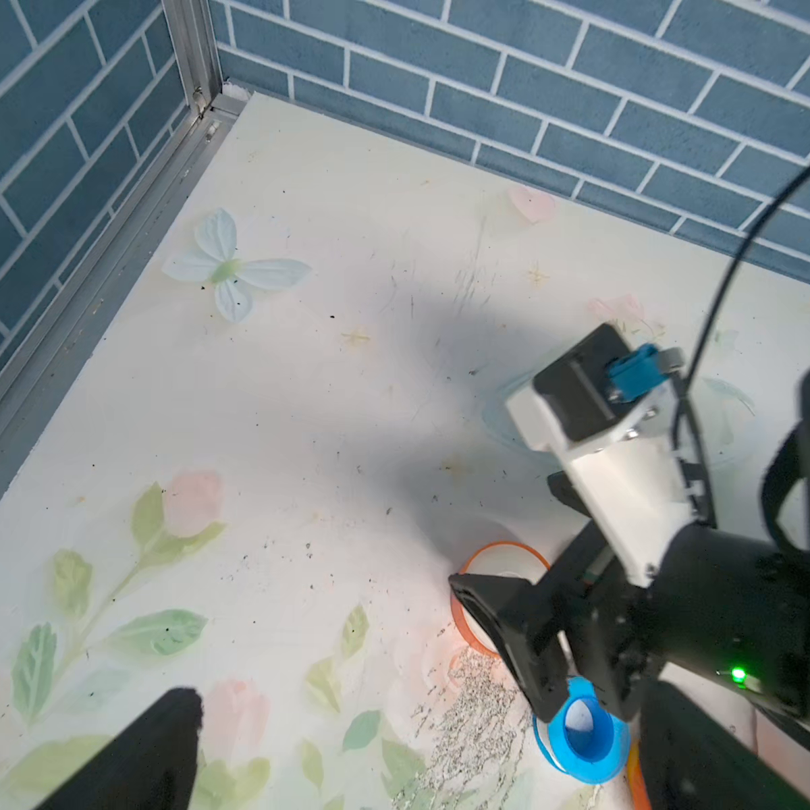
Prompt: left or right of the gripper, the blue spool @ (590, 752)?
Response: right

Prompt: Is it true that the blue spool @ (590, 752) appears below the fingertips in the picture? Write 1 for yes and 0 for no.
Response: 1

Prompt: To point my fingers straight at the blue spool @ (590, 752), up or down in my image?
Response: down

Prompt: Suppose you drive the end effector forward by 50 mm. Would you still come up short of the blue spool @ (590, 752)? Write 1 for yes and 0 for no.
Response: 1

